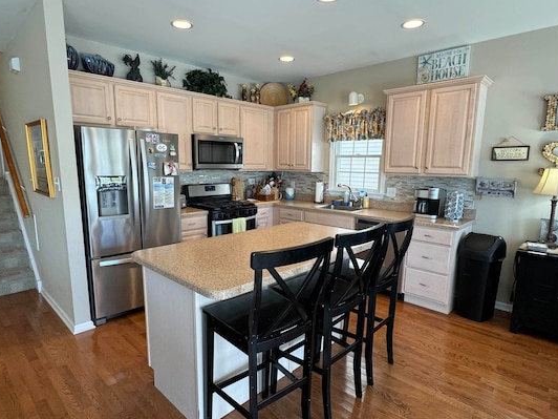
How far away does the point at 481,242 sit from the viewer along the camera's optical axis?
3.21 m

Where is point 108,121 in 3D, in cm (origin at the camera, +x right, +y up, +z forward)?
(-173, 89, 324)

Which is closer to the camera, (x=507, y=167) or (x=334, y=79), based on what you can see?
(x=507, y=167)

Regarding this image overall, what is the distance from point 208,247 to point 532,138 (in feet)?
10.4

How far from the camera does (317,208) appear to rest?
4147 millimetres

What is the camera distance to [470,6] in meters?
2.57

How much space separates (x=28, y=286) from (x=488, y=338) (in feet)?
15.6

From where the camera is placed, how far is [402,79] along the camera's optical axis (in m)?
3.86

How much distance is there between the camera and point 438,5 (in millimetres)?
2553

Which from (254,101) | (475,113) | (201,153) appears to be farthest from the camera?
(254,101)

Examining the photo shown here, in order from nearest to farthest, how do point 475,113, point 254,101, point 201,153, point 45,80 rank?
point 45,80 < point 475,113 < point 201,153 < point 254,101

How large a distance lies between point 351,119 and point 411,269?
6.71ft

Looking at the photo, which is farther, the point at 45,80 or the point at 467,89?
the point at 467,89

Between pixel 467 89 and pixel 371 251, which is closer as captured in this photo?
pixel 371 251

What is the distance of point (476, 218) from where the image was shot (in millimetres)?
3494

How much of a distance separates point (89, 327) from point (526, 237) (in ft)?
13.7

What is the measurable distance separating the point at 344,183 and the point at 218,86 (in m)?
2.12

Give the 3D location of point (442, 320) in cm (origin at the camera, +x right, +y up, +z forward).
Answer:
(157, -108, 315)

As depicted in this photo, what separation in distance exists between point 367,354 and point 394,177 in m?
2.47

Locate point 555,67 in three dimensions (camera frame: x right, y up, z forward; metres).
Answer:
(2.46, 1.26, 3.00)

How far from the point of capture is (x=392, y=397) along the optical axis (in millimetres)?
2060

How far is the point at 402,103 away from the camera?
143 inches

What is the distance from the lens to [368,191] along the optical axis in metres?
4.31
